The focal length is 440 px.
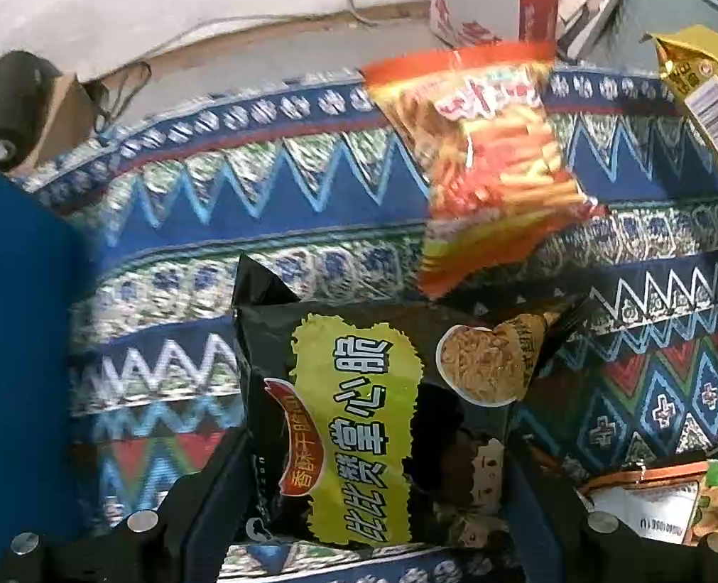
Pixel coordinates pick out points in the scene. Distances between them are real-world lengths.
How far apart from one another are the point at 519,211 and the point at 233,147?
125mm

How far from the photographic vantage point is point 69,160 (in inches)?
7.88

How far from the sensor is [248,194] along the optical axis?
7.12 inches

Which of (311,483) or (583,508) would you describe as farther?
(311,483)

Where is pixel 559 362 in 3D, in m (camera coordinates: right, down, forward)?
(0.085, 0.029, 0.169)

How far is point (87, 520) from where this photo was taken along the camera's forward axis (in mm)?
150

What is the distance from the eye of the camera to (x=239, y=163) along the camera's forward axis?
18.3 cm

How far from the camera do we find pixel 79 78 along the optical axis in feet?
2.240

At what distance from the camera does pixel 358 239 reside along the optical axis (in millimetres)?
180

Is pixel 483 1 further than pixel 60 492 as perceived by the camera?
Yes

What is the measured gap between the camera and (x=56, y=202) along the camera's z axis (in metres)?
0.197

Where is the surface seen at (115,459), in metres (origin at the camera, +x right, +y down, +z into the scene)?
(-0.101, 0.067, 0.150)

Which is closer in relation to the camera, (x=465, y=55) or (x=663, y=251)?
(x=465, y=55)

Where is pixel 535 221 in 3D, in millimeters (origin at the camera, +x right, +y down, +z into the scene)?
(61, -25, 143)

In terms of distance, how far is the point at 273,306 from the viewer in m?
0.106

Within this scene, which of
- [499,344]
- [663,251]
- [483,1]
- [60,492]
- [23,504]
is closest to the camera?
[499,344]

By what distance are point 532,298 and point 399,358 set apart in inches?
4.08

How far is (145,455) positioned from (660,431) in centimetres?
22.3

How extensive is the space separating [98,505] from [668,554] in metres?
0.203

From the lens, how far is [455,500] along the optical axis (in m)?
0.090

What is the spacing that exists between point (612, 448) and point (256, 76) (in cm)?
76.3

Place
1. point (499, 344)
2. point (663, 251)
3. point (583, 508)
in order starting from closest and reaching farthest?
point (583, 508) < point (499, 344) < point (663, 251)

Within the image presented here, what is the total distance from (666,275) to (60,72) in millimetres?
993
